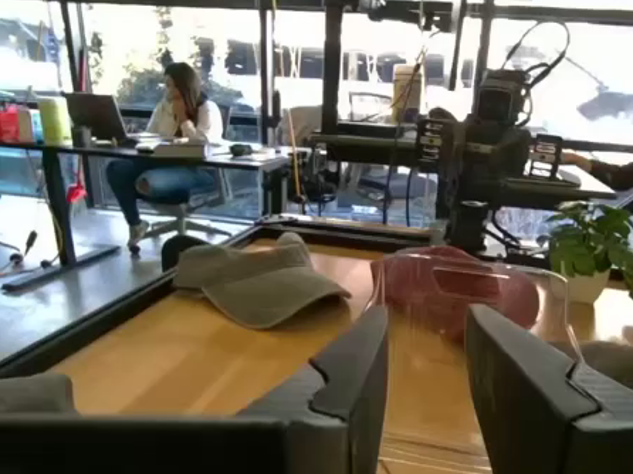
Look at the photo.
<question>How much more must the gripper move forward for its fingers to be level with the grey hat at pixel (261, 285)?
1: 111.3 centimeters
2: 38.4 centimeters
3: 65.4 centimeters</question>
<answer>2</answer>
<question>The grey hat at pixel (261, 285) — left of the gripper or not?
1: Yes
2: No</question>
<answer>1</answer>
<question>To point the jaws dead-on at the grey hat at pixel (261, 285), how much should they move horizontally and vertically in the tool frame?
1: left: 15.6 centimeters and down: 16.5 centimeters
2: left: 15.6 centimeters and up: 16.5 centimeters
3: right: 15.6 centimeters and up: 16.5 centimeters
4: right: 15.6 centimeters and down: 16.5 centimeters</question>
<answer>1</answer>
